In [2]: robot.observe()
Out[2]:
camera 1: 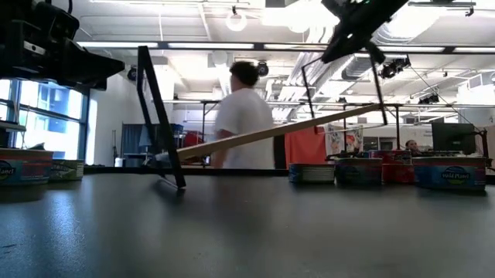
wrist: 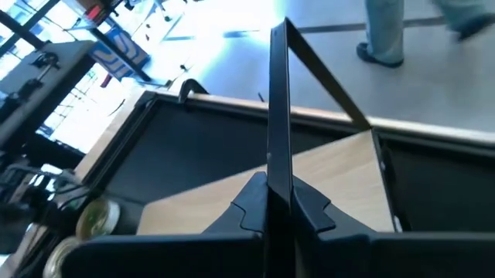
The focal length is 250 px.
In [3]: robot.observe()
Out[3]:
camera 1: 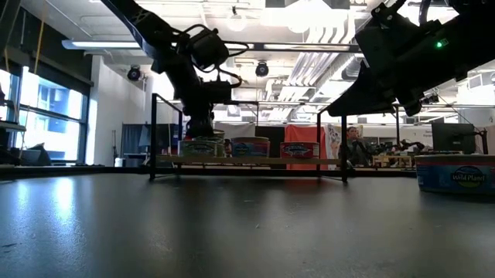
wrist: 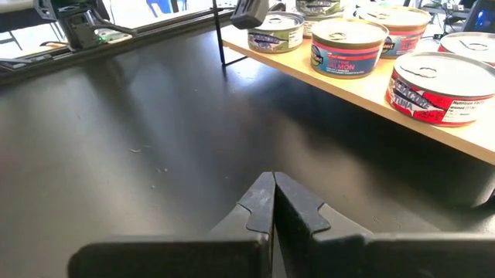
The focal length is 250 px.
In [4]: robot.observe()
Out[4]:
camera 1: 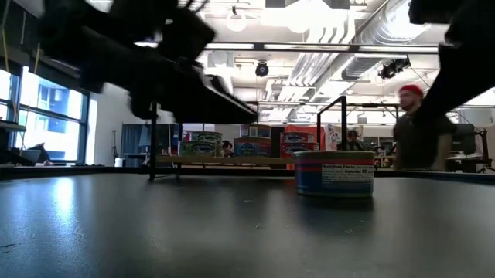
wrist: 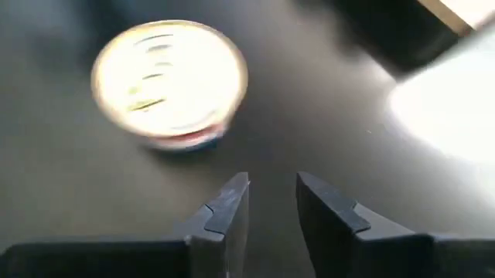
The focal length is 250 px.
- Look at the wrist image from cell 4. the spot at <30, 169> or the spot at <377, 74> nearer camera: the spot at <30, 169>
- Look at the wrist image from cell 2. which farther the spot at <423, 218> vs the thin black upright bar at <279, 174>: the spot at <423, 218>
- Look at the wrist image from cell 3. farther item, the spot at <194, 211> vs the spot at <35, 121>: the spot at <35, 121>
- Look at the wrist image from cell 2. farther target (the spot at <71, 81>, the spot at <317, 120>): the spot at <71, 81>
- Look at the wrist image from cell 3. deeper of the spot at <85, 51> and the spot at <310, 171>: the spot at <85, 51>
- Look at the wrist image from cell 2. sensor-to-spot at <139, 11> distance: 3332 millimeters
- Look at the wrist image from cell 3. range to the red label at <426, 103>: 212 millimeters
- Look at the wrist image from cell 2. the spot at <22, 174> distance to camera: 387 millimeters
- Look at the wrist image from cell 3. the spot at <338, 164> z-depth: 249 millimeters
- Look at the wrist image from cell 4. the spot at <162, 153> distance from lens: 183 millimeters
